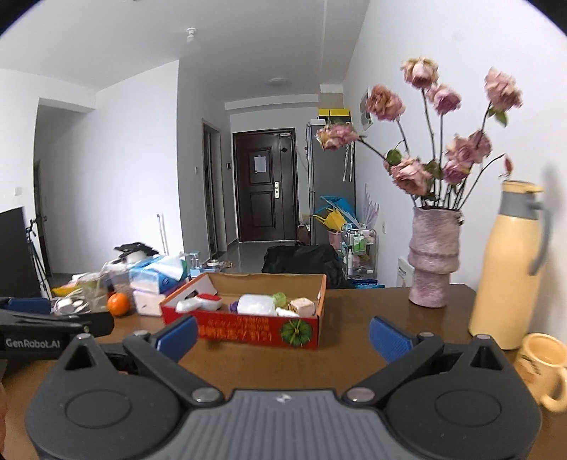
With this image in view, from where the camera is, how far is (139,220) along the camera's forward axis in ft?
9.020

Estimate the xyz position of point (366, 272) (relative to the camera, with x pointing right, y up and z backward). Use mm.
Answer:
(682, -146, -2136)

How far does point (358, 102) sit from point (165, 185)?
88.73 inches

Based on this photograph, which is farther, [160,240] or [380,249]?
[160,240]

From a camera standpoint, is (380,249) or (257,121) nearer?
(380,249)

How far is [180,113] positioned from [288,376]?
120.20 inches

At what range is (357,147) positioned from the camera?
8.717ft

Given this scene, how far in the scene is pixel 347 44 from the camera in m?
2.018

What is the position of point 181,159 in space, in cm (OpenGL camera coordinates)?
(-117.8, 110.1, -271.9)

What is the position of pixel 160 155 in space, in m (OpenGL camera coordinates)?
(-1.386, 1.121, -2.562)

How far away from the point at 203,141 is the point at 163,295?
3.368 metres

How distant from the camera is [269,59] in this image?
2.580 meters

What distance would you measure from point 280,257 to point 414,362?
1.623 meters

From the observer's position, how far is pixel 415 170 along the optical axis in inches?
15.46

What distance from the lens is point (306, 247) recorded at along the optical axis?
1720 millimetres

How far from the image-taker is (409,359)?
70 millimetres

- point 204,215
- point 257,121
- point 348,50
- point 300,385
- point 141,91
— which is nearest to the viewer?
point 300,385

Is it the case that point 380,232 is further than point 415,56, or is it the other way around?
point 380,232

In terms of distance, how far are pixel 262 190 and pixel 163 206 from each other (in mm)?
2321

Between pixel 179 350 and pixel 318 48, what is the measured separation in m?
3.251

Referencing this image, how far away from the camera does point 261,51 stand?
2364 millimetres

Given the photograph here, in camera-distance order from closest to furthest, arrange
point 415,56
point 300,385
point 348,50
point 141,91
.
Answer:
1. point 300,385
2. point 415,56
3. point 348,50
4. point 141,91

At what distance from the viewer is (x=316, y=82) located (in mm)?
3370
